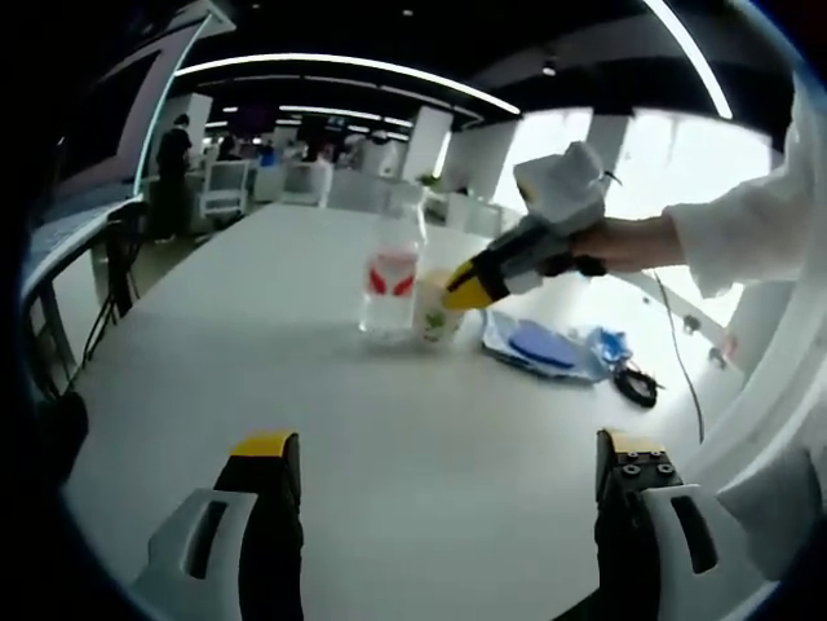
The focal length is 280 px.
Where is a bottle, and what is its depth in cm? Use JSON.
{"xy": [392, 264], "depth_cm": 25.5}
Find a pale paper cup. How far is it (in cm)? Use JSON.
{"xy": [437, 324], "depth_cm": 30.0}
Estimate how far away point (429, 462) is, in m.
0.19
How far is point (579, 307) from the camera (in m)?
0.67
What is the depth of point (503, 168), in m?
4.06
